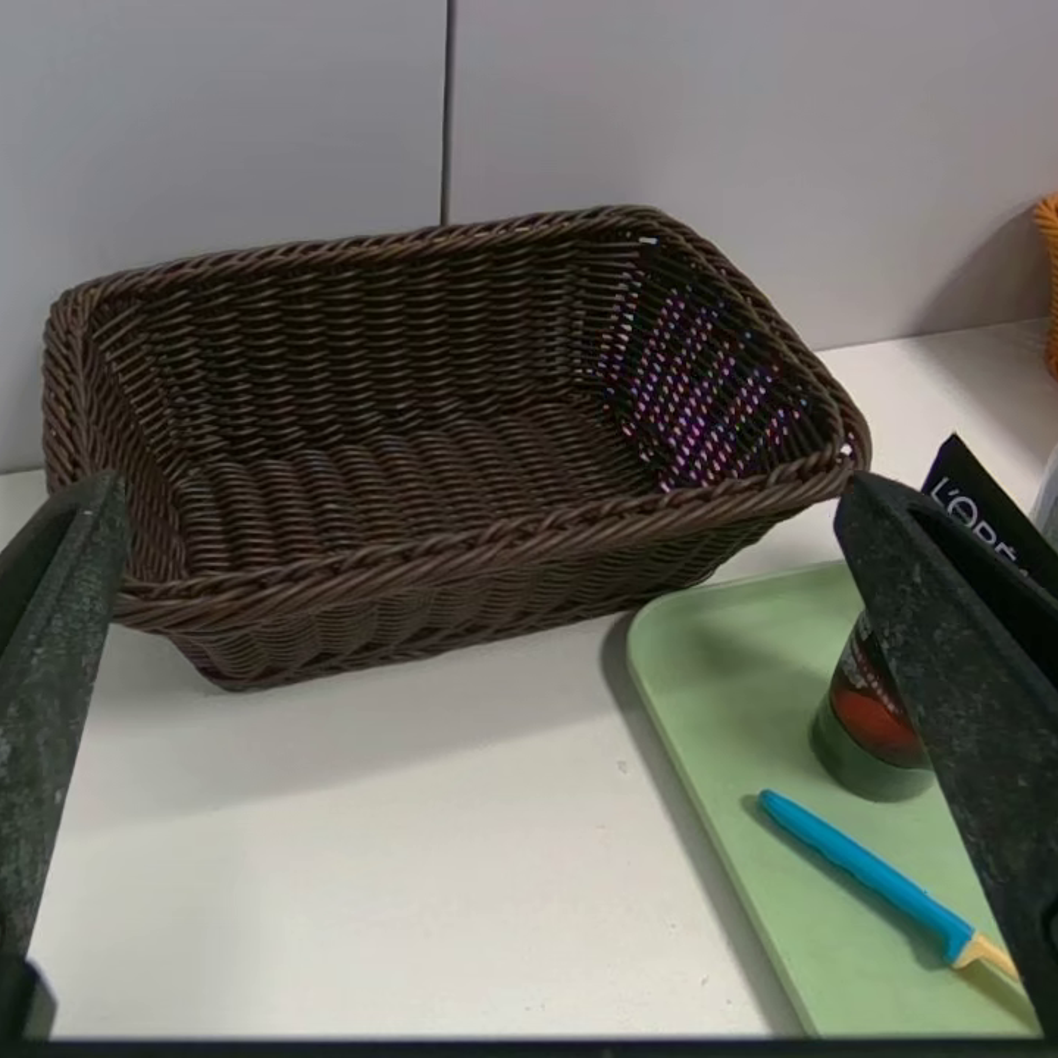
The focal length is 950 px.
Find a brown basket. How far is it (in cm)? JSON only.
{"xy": [456, 431], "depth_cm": 48.6}
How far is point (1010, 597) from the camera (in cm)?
9.5
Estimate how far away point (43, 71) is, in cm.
35.6
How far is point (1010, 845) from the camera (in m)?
0.087
